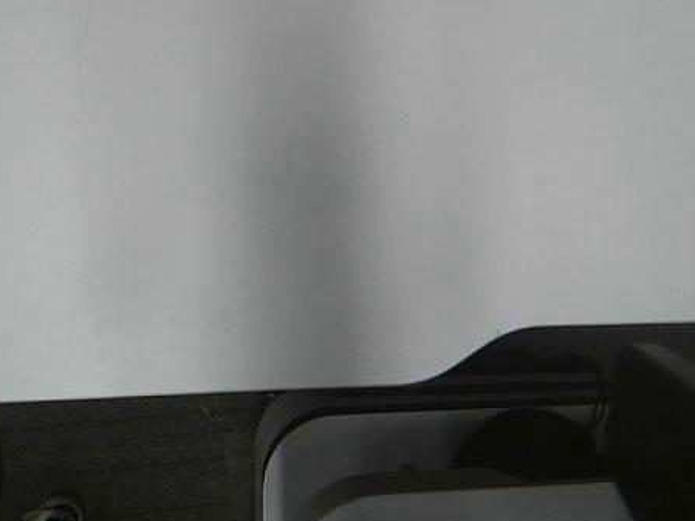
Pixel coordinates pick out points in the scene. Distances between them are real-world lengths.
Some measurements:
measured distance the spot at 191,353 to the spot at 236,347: 0.7 inches
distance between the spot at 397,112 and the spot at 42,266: 6.1 inches
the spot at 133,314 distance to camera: 12.0 inches
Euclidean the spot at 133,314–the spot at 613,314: 8.1 inches
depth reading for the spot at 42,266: 11.7 inches
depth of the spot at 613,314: 13.6 inches
